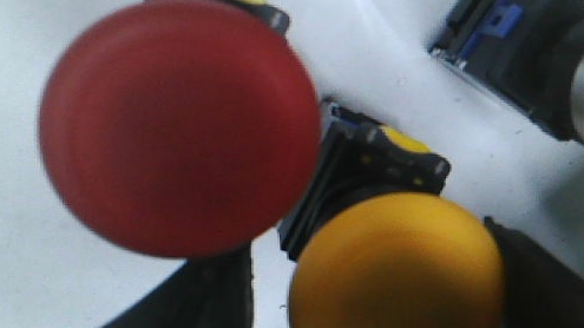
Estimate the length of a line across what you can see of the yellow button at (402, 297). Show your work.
True size ≈ 3.8 cm
Opposite edges: (289, 297), (502, 297)
Size in the image = 502 - 289 = 213 px
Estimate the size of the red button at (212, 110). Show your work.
True size ≈ 3.7 cm
Opposite edges: (56, 189), (301, 66)
Size in the image = √((301 - 56)² + (189 - 66)²) = 274 px
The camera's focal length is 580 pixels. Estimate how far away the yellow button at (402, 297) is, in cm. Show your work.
Depth = focal length · true size / size in the image = 580 · 3.8 / 213 = 10.3 cm
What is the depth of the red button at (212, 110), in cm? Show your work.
Depth = focal length · true size / size in the image = 580 · 3.7 / 274 = 7.8 cm
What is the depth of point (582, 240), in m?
0.204
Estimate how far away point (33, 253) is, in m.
0.156
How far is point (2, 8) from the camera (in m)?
0.137
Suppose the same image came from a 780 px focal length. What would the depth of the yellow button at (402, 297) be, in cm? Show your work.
Depth = focal length · true size / size in the image = 780 · 3.8 / 213 = 13.9 cm
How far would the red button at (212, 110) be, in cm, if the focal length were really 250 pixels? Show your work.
Depth = focal length · true size / size in the image = 250 · 3.7 / 274 = 3.4 cm
